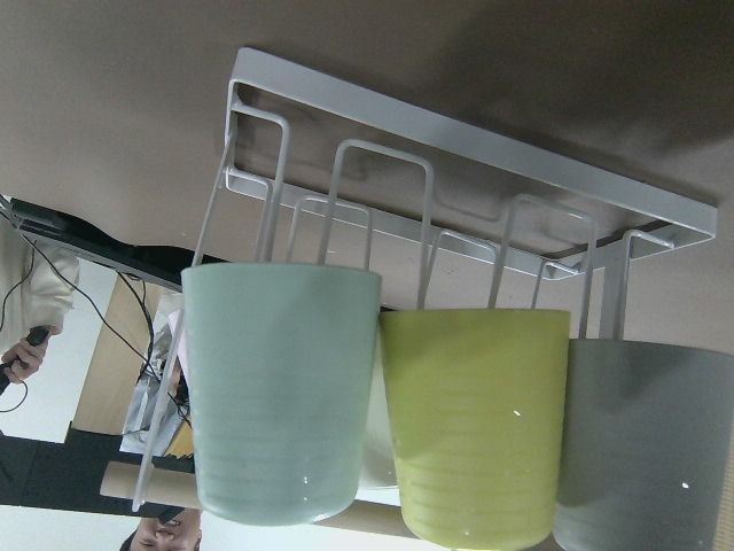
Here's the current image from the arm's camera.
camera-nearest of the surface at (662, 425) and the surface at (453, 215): The surface at (662, 425)
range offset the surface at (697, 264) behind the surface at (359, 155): 0.052 metres
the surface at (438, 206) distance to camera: 0.316 metres
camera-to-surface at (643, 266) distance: 0.347 metres
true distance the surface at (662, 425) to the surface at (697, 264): 0.182 metres
